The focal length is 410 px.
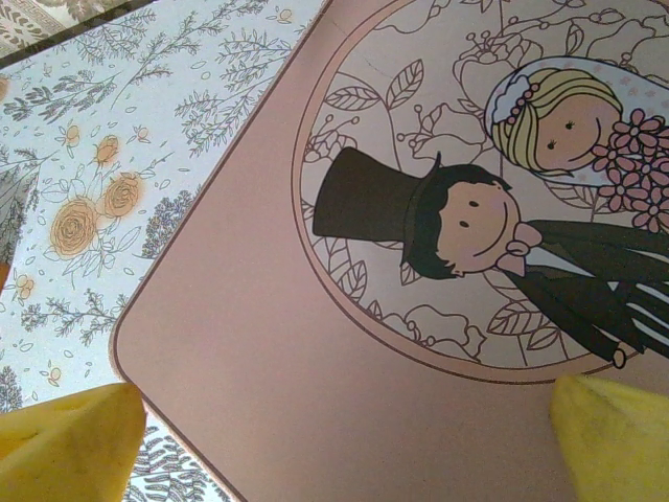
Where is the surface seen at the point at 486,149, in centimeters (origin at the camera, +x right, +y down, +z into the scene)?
(4.0, -2.8, 10.9)

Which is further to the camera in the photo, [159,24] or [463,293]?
[159,24]

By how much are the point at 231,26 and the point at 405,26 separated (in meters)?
0.18

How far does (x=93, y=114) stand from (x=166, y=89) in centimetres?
6.2

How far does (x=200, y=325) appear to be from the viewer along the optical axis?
0.12m

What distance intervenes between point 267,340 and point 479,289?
60 mm

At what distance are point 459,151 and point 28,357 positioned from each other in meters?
0.29

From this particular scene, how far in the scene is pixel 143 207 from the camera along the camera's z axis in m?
0.25

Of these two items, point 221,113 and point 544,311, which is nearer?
point 544,311

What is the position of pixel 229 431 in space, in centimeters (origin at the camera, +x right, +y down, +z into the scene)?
(-3.1, 5.1, 11.5)

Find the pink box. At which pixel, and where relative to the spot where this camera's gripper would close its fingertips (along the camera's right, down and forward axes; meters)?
(261, 345), offset (-0.024, -0.007, 0.024)

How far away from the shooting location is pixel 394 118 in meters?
0.12

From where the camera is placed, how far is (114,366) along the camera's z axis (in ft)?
0.43

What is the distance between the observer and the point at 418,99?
0.12m

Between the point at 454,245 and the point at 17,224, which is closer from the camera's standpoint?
the point at 454,245

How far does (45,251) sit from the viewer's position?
271 millimetres

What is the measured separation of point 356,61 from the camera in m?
0.12

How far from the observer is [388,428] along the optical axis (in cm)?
10.3
